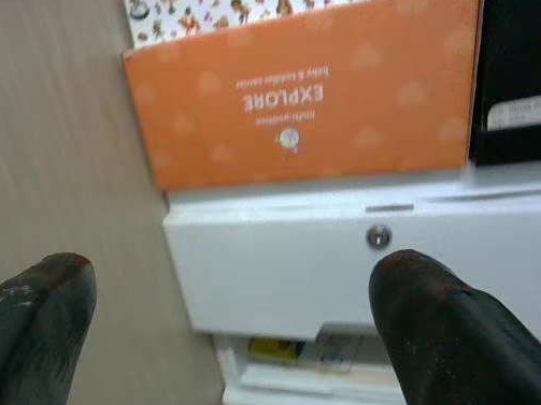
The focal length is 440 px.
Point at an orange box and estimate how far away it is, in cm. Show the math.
Location: (359, 87)
Endpoints: (134, 103), (472, 77)
Apparent size = sqrt((472 - 134)**2 + (103 - 77)**2) = 339 px
Actual size ~ 25.7 cm
Depth = focal length * actual size / apparent size = 440 * 25.7 / 339 = 33.4 cm
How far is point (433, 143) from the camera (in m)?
0.329
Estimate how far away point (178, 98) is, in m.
0.365
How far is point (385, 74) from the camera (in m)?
0.314
